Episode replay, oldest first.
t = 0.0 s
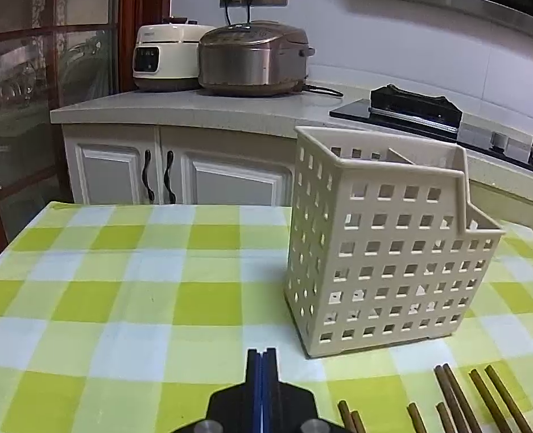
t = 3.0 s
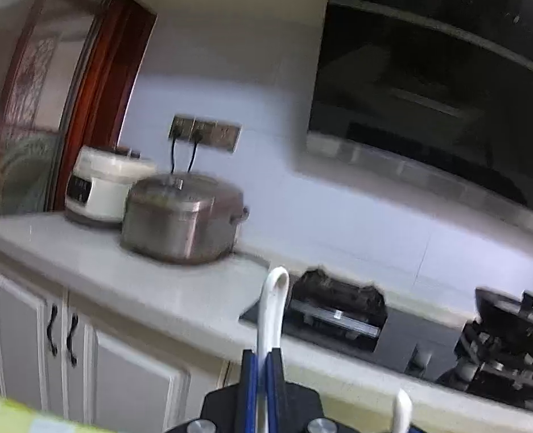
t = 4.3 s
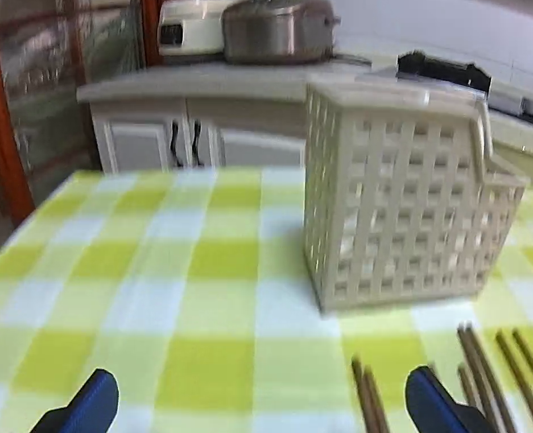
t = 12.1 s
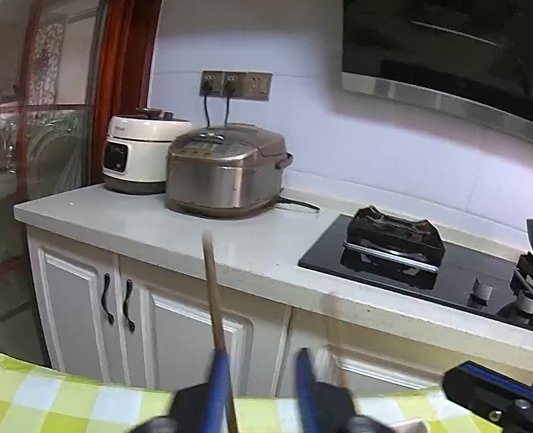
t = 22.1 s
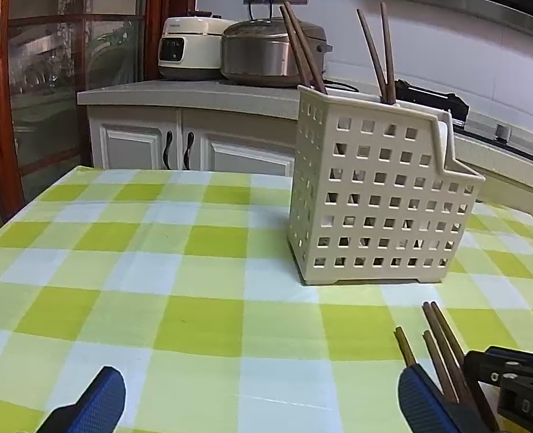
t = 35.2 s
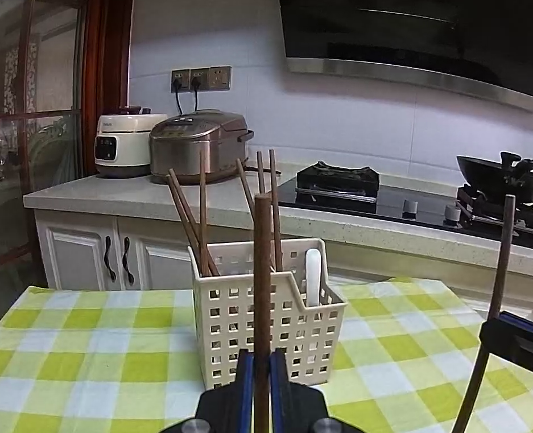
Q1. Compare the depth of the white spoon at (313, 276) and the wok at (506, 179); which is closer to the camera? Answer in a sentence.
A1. The white spoon is in front.

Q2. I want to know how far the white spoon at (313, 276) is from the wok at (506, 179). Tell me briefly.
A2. 656 mm

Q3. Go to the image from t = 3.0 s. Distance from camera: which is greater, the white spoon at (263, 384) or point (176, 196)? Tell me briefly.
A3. point (176, 196)

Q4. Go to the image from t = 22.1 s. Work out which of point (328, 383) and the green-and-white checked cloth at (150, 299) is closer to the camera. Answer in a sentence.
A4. Point (328, 383) is closest.

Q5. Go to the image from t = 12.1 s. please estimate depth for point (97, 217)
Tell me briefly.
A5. Estimated at 753 mm.

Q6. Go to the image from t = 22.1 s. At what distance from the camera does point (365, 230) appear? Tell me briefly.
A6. Looks like 259 mm.

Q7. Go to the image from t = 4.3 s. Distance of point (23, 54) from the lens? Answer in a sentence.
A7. Its depth is about 807 mm.

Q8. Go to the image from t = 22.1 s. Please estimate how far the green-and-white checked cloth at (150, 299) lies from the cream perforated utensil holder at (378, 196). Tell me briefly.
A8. Close to 185 mm.

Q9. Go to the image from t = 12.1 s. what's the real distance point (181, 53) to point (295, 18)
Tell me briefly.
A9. About 430 mm apart.

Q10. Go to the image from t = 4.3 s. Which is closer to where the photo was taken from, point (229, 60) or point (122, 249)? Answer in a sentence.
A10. Point (122, 249) is nearer the lens.

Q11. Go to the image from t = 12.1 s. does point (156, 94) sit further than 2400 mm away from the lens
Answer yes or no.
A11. No.

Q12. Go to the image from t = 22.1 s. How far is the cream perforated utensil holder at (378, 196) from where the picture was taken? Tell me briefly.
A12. Looks like 250 mm.

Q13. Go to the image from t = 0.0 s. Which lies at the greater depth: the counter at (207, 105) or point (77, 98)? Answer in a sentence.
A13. My answer is point (77, 98).

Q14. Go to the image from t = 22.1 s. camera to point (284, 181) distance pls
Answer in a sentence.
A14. The depth is 496 mm.

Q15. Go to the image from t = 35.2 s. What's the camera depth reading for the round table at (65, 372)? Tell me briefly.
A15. Looks like 343 mm.

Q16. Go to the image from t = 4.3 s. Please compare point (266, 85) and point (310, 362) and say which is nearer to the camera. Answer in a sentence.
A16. Point (310, 362) is nearer.

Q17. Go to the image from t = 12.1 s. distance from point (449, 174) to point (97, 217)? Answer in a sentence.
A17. My estimate is 967 mm.

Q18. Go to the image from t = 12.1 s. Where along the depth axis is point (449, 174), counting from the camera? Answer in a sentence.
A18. That's 948 mm.

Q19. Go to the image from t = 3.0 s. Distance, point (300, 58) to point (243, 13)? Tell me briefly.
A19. Somewhere around 272 mm.

